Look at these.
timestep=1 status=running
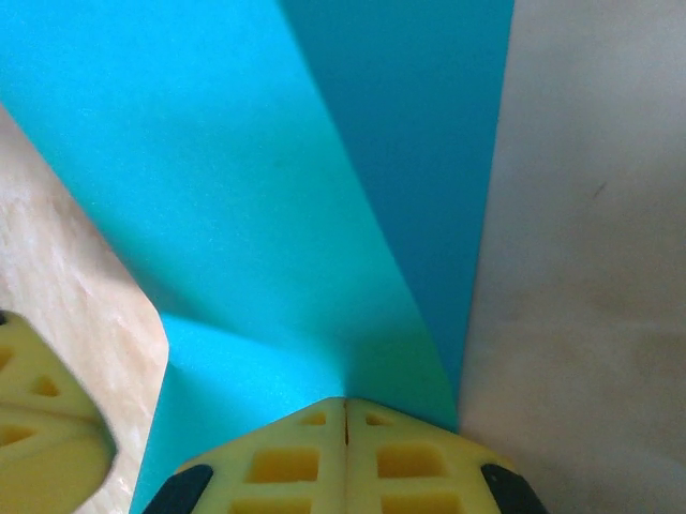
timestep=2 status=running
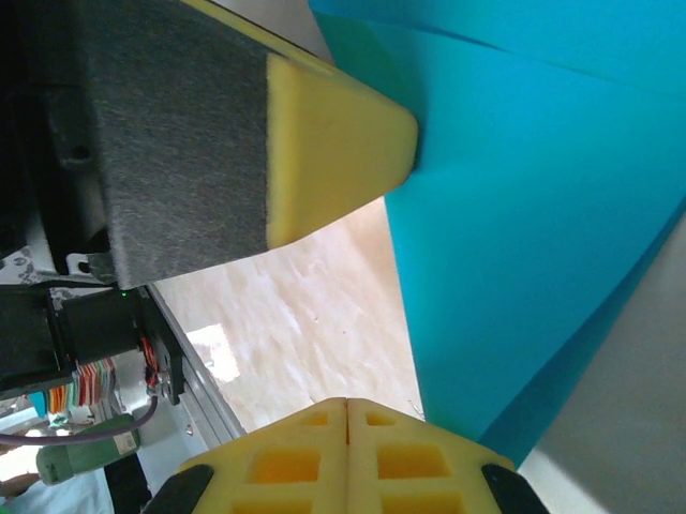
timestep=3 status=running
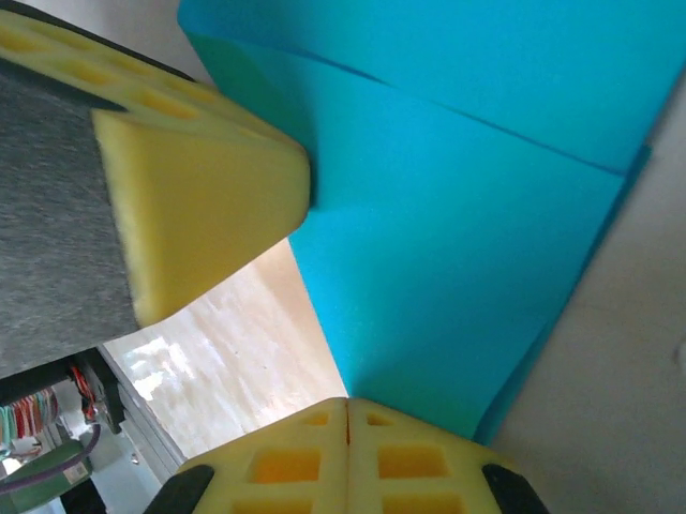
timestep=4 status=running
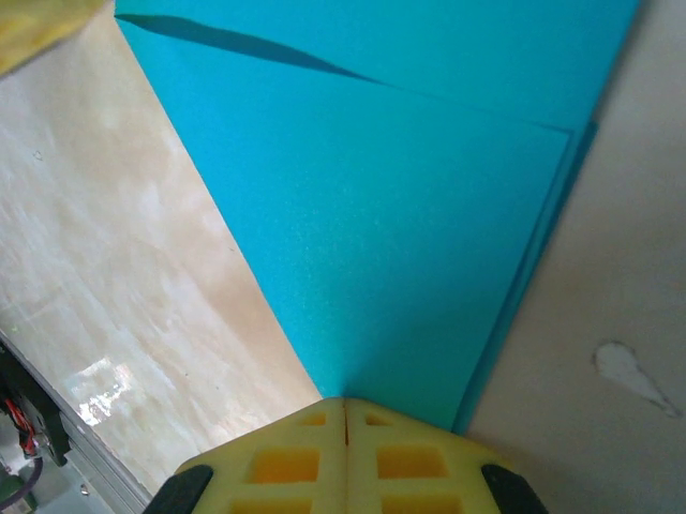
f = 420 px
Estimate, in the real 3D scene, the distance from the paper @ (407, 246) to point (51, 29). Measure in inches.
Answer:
3.1
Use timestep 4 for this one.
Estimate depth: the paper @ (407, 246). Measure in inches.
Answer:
2.6
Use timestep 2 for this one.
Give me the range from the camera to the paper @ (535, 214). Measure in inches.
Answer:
3.0
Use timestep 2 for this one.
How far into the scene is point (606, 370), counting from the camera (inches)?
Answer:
3.0
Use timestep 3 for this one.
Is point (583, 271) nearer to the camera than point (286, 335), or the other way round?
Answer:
point (583, 271)
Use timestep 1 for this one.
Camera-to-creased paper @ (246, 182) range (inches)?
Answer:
3.3
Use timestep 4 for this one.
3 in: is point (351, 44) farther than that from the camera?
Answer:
no
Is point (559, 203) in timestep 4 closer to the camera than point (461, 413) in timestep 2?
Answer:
yes
